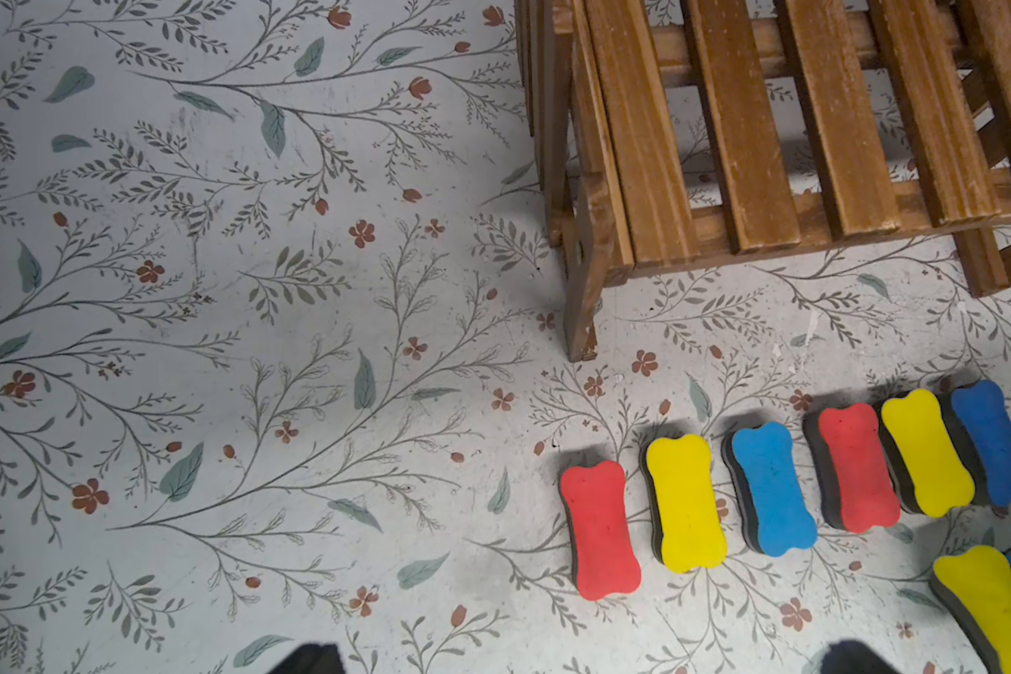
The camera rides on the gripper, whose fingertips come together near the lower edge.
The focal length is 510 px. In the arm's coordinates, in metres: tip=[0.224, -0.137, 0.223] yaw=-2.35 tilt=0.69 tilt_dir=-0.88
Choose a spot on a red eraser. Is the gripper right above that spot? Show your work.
Red eraser: at (592, 489)
Going straight down, the gripper lands at: (545, 553)
Offset right in the image ~ 0.026 m
Offset up in the image ~ 0.034 m
Image right, in the arm's axes = (cos(yaw), sin(yaw)) = (cos(-2.35), sin(-2.35)) = (-0.703, -0.711)
Image up, in the arm's axes = (-sin(yaw), cos(yaw)) = (0.711, -0.703)
Move = offset right * image right + offset up * image up = 0.026 * (-0.703, -0.711) + 0.034 * (0.711, -0.703) = (0.006, -0.042) m
New position = tip + move = (0.224, -0.137) + (0.006, -0.042) = (0.230, -0.179) m
Length of the move = sqrt(0.006**2 + (-0.042)**2) = 0.042 m
Lined up (within 0.02 m)? 0.042 >= 0.02, so no
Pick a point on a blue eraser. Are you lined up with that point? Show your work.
Blue eraser: at (979, 407)
Going straight down, the gripper lands at: (545, 553)
Offset right in the image ~ 0.266 m
Offset up in the image ~ 0.079 m
Image right, in the arm's axes = (cos(yaw), sin(yaw)) = (cos(-2.35), sin(-2.35)) = (-0.703, -0.711)
Image up, in the arm's axes = (-sin(yaw), cos(yaw)) = (0.711, -0.703)
Move = offset right * image right + offset up * image up = 0.266 * (-0.703, -0.711) + 0.079 * (0.711, -0.703) = (-0.131, -0.245) m
New position = tip + move = (0.224, -0.137) + (-0.131, -0.245) = (0.093, -0.382) m
Length of the move = sqrt((-0.131)**2 + (-0.245)**2) = 0.278 m
Lined up (within 0.02 m)? 0.278 >= 0.02, so no
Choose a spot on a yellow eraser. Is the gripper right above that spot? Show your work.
Yellow eraser: at (677, 458)
Going straight down, the gripper lands at: (545, 553)
Offset right in the image ~ 0.076 m
Offset up in the image ~ 0.051 m
Image right, in the arm's axes = (cos(yaw), sin(yaw)) = (cos(-2.35), sin(-2.35)) = (-0.703, -0.711)
Image up, in the arm's axes = (-sin(yaw), cos(yaw)) = (0.711, -0.703)
Move = offset right * image right + offset up * image up = 0.076 * (-0.703, -0.711) + 0.051 * (0.711, -0.703) = (-0.017, -0.090) m
New position = tip + move = (0.224, -0.137) + (-0.017, -0.090) = (0.207, -0.227) m
Length of the move = sqrt((-0.017)**2 + (-0.090)**2) = 0.092 m
Lined up (within 0.02 m)? 0.092 >= 0.02, so no
